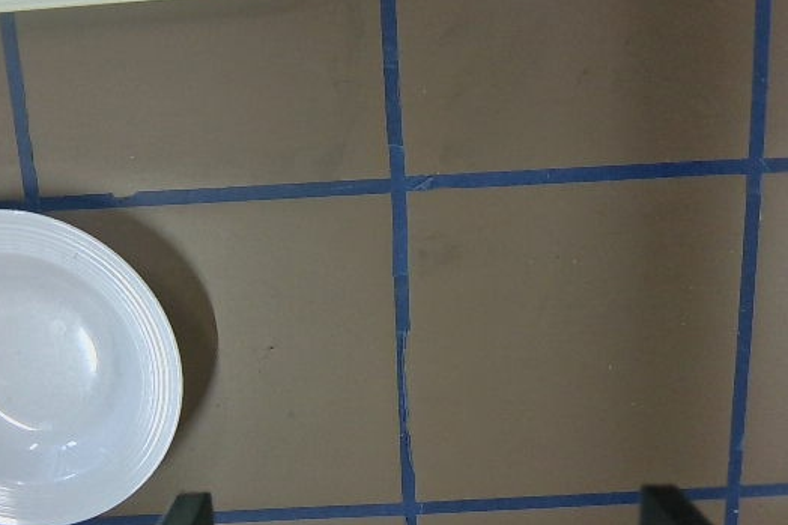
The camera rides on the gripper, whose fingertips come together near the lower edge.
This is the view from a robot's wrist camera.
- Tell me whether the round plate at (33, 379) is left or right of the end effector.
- left
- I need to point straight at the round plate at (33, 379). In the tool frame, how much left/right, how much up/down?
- 25 cm left; 6 cm down
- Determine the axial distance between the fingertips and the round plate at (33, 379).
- 32 cm
